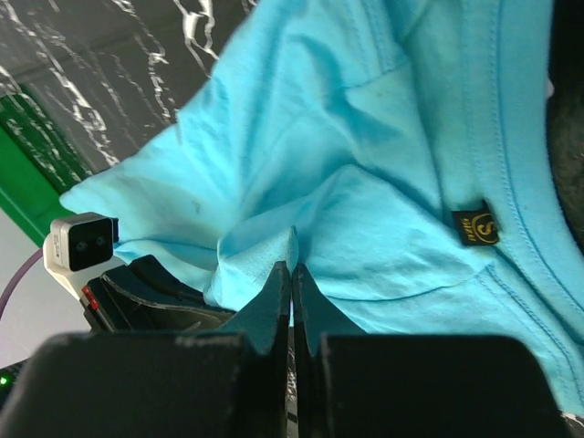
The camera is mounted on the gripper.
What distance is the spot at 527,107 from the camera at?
approx. 10.9 centimeters
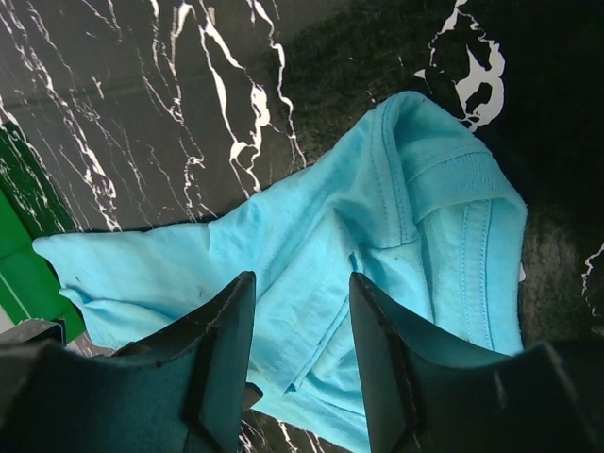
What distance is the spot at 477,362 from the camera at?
approx. 4.1 centimeters
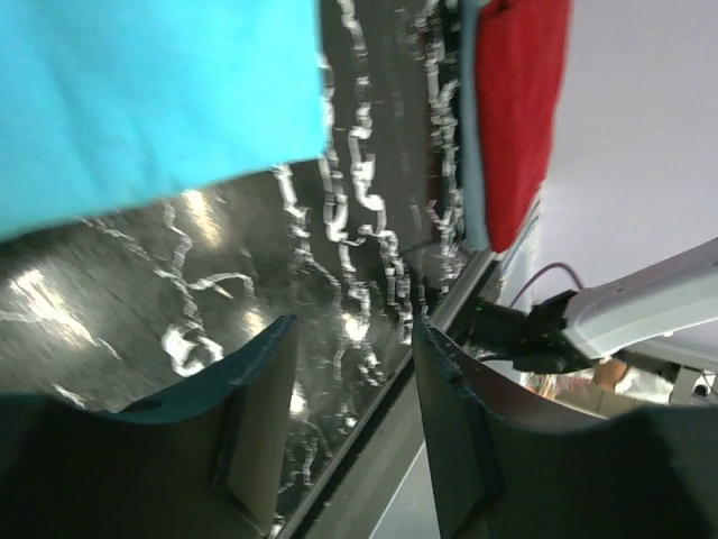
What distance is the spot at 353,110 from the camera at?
approx. 28.7 centimeters
